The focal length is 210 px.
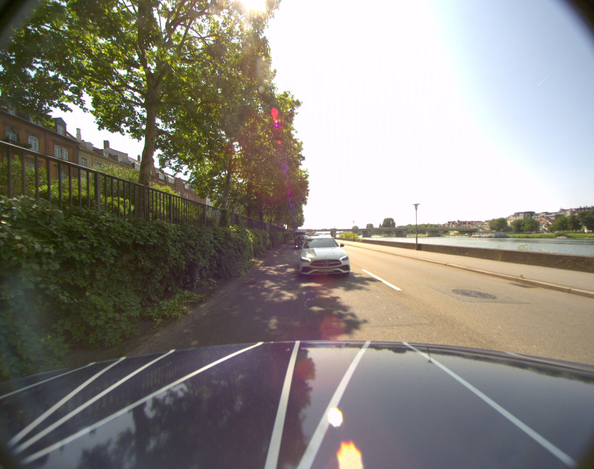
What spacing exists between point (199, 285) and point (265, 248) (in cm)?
1014

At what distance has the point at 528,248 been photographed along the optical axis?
10647 mm

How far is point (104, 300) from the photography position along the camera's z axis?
10.9ft

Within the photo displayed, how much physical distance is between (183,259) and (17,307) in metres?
2.85

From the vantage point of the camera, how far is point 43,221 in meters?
2.59

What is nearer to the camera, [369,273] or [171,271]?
[171,271]

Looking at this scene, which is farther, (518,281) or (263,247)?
(263,247)

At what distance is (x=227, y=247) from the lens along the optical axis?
7.66 meters

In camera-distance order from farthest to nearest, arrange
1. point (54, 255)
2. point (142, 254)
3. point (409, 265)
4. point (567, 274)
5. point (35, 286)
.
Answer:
1. point (409, 265)
2. point (567, 274)
3. point (142, 254)
4. point (54, 255)
5. point (35, 286)

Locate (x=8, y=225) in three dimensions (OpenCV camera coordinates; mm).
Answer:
(-3192, -123, 2300)

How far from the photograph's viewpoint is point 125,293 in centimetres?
374

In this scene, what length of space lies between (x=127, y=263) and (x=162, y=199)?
6.85ft

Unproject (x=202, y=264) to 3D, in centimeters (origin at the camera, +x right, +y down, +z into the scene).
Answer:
(-267, 78, 579)

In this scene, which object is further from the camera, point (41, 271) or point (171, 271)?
point (171, 271)

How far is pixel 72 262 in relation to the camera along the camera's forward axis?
272 cm

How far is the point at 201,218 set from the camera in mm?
7343

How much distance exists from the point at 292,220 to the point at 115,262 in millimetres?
63954

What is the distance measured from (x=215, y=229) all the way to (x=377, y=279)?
253 inches

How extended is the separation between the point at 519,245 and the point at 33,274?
16.7m

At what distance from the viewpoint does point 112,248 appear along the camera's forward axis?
3.16 m

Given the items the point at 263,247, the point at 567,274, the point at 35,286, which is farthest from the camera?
the point at 263,247

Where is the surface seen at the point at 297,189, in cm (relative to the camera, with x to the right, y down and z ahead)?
(-3, -601, 2638)

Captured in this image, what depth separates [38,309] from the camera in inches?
88.4
